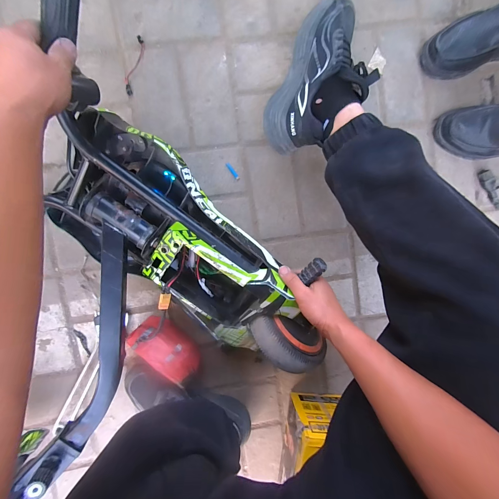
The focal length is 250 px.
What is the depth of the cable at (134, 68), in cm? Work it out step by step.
Endpoints: (141, 37), (127, 94)
True span ≈ 11.1 cm
Apparent span = √((141 - 127)² + (94 - 37)²) = 59 px
Depth = focal length × true span / apparent span = 250 × 11.1 / 59 = 47.0 cm
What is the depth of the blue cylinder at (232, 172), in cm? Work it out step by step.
Endpoints: (226, 163), (238, 179)
True span ≈ 4.0 cm
Apparent span = √((238 - 226)² + (179 - 163)²) = 20 px
Depth = focal length × true span / apparent span = 250 × 4.0 / 20 = 50.0 cm
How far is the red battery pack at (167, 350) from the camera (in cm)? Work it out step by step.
Endpoints: (139, 325), (193, 374)
True span ≈ 13.9 cm
Apparent span = √((193 - 139)² + (374 - 325)²) = 73 px
Depth = focal length × true span / apparent span = 250 × 13.9 / 73 = 47.6 cm
